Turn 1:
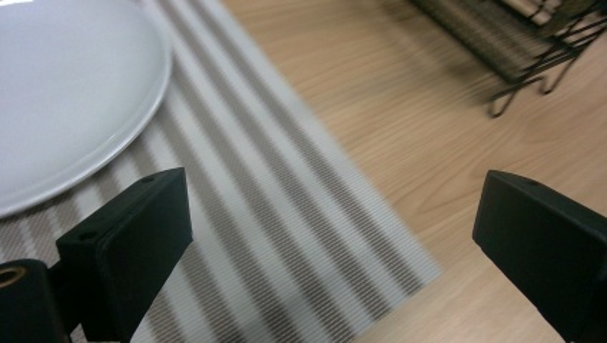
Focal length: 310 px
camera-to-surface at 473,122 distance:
23.0 cm
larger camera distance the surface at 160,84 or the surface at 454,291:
the surface at 160,84
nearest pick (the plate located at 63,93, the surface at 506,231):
the surface at 506,231
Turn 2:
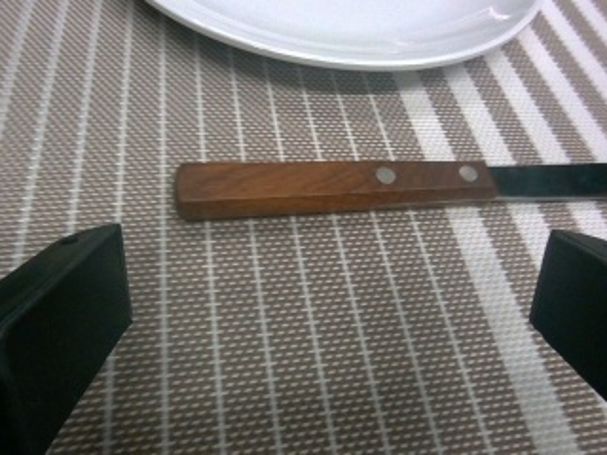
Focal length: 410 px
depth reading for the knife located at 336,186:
12.5 cm
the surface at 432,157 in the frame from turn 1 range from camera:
21.0 cm
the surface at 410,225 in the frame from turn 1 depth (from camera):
18.3 cm
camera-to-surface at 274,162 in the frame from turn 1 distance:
19.5 cm
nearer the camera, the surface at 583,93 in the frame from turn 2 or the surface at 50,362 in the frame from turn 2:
the surface at 50,362 in the frame from turn 2
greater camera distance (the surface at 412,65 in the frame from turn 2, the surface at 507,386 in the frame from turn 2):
the surface at 412,65 in the frame from turn 2
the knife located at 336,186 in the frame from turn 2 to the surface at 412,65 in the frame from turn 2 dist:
5.5 cm
